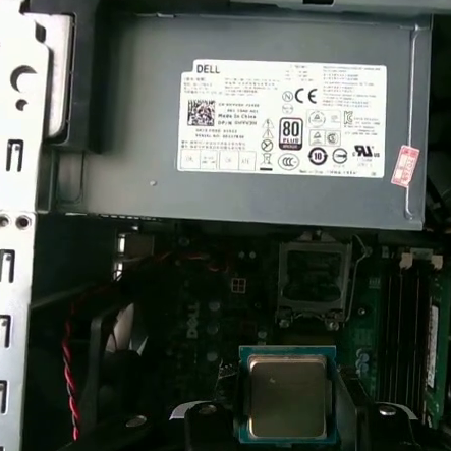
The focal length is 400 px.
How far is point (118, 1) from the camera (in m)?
0.15
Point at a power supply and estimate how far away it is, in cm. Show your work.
Position in the image: (257, 125)
Opposite edges: (105, 109), (426, 124)
Apparent size = √((426 - 105)² + (124 - 109)²) = 321 px
Physical size ≈ 12.2 cm
Depth = focal length · physical size / apparent size = 400 · 12.2 / 321 = 15.2 cm
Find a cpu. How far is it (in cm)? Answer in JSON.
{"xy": [288, 394], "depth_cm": 15.4}
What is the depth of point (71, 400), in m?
0.14
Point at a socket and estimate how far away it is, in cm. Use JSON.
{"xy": [316, 276], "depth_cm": 28.0}
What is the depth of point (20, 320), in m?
0.14
